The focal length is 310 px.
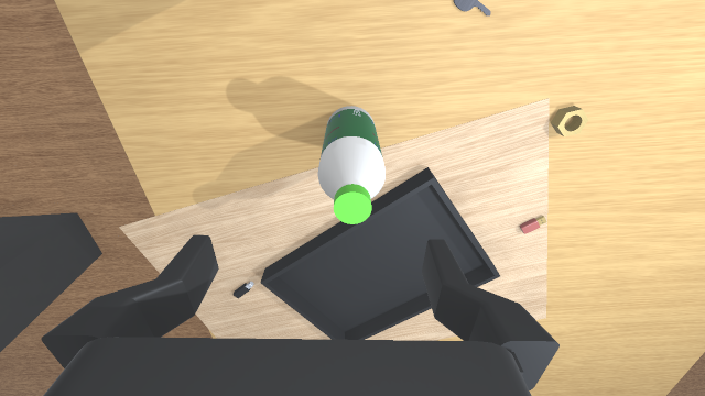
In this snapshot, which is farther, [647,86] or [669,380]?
[669,380]

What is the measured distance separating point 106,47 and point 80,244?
1346 mm

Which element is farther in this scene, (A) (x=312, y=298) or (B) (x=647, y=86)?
(A) (x=312, y=298)

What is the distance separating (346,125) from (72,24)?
0.33 meters

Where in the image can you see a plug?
(532, 224)

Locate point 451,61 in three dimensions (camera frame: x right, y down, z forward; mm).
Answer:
(116, -162, 361)

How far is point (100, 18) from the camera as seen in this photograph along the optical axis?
1.099 ft

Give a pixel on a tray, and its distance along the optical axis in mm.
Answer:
(377, 263), 519 mm

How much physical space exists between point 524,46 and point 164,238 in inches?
22.45

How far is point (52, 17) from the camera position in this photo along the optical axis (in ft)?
3.07

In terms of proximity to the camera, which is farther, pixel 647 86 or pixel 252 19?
pixel 647 86

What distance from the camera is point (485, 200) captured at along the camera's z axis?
461 millimetres

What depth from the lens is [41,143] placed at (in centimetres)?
114.1

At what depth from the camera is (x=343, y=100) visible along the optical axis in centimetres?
38.3

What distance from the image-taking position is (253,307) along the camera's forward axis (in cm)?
57.5

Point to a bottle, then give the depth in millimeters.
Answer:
(351,164), 260 millimeters

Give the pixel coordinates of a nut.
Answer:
(573, 124)

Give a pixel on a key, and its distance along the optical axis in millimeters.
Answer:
(470, 4), 330 millimeters

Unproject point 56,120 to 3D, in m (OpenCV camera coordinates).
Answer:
(-1.060, -0.278, 1.098)

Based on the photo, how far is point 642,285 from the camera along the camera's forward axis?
1.833 ft

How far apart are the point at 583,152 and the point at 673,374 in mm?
700

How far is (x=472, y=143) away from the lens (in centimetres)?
41.4
